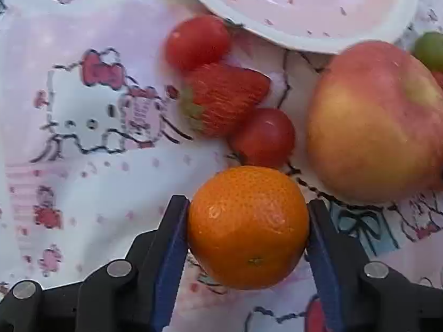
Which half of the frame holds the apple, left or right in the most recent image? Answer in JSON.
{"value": "right"}
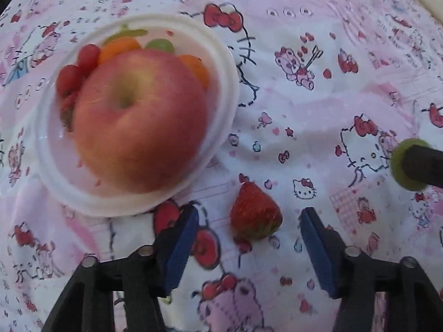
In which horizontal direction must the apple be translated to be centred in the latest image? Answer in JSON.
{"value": "right"}
